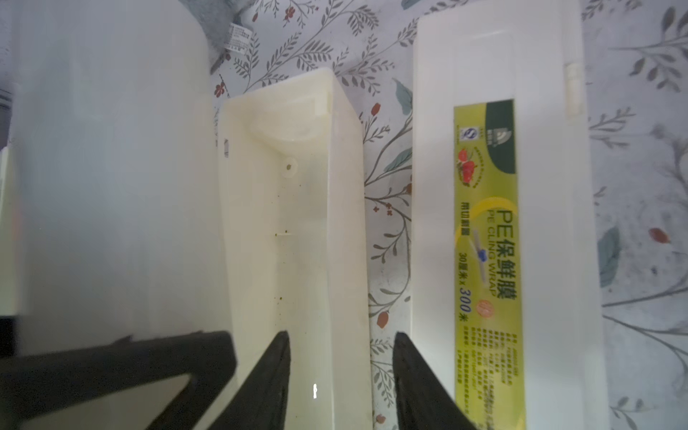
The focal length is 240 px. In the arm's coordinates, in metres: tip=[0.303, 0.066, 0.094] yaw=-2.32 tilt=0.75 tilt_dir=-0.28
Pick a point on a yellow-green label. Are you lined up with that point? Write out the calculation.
Yellow-green label: pixel (491, 397)
Where the gripper would land if lowered straight down: (388, 309)
Offset right in the picture ≈ 0.056 m
Offset up in the picture ≈ -0.030 m
Picture right, in the arm's axes = (cos(yaw), sin(yaw)) = (cos(-2.32), sin(-2.32)) = (-0.681, -0.732)
Picture up, in the arm's axes = (-sin(yaw), cos(yaw)) = (0.732, -0.681)
Move = offset right · picture right + offset up · picture up = 0.056 · (-0.681, -0.732) + (-0.030) · (0.732, -0.681) = (-0.060, -0.021) m
Target = tip + move = (0.303, 0.066) + (-0.060, -0.021) = (0.243, 0.045) m
Distance to move = √((-0.060)² + (-0.021)²) = 0.064 m
Lined up (within 0.02 m)? 0.064 ≥ 0.02, so no
